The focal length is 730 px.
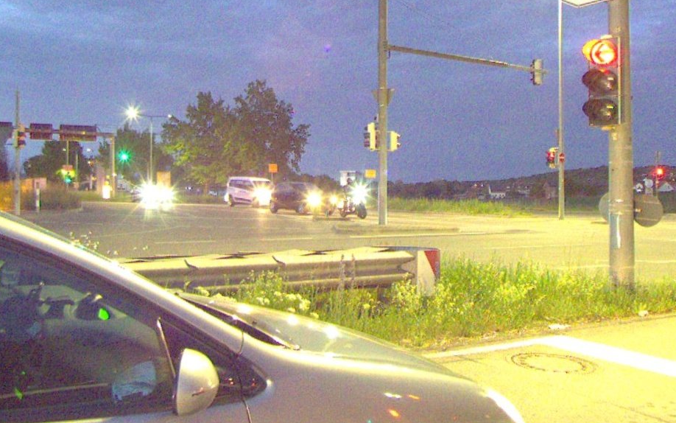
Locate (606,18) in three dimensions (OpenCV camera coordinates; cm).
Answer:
(359, -252, 1021)

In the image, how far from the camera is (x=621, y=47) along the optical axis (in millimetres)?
10033

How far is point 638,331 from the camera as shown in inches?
311

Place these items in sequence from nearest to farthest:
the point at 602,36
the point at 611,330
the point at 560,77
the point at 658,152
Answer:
the point at 611,330
the point at 602,36
the point at 560,77
the point at 658,152

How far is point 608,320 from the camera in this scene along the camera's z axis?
337 inches

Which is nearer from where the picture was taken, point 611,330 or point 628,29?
point 611,330

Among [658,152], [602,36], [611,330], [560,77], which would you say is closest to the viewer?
[611,330]

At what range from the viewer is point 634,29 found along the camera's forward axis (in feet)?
32.9

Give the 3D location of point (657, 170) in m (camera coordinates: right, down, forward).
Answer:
(20.87, -2.71, 50.50)

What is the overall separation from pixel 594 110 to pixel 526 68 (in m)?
19.3

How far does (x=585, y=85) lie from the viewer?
32.7ft

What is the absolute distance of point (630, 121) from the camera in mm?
10171

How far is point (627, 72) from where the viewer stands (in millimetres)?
10092

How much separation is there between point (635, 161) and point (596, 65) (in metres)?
1.32

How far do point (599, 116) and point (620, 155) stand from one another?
59cm

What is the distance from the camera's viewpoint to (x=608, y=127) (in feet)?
32.7

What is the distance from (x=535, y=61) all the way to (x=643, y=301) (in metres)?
21.3

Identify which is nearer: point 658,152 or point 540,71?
point 540,71

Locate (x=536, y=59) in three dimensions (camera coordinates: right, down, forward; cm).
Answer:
(774, -582, 2957)

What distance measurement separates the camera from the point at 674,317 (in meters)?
8.82

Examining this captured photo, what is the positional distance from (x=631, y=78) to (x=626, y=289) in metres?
2.75

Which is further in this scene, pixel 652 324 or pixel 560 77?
pixel 560 77

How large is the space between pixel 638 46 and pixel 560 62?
2491 cm
